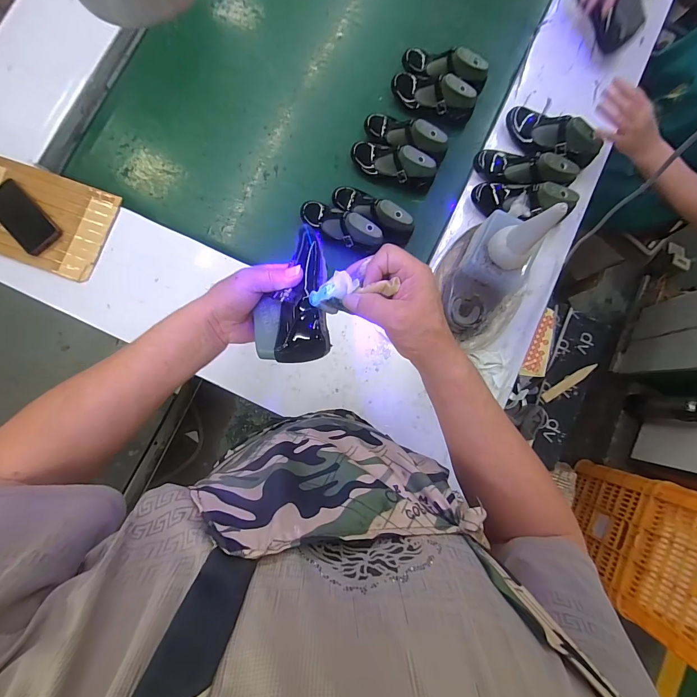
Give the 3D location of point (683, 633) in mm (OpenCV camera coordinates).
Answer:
(848, 721, 869)

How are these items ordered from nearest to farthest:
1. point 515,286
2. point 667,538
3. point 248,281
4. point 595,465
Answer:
point 248,281 < point 515,286 < point 667,538 < point 595,465

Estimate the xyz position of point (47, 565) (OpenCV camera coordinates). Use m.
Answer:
(-0.184, 0.133, 0.211)

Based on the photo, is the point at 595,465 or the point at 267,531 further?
the point at 595,465

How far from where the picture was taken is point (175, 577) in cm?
18.7

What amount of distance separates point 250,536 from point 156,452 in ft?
4.301

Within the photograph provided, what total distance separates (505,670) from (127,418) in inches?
13.88

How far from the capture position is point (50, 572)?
0.696ft

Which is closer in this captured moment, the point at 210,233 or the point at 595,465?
the point at 210,233

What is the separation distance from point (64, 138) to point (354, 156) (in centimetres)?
66.7

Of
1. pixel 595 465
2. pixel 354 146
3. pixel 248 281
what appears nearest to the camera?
pixel 248 281

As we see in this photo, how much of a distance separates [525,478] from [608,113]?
696 millimetres

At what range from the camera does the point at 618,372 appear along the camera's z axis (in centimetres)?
148.4

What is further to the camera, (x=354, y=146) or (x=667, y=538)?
(x=667, y=538)

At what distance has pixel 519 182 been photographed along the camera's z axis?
2.308 feet

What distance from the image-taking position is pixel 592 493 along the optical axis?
1.345 m

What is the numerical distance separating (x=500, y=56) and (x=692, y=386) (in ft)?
4.092

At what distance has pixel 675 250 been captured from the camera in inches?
62.71

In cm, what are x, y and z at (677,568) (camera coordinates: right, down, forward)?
(91.1, 61.0, 95.4)

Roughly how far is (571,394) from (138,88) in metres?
1.258

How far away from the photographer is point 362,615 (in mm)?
183

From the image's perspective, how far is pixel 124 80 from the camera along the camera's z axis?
82.8 cm

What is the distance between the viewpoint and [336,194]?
769 millimetres
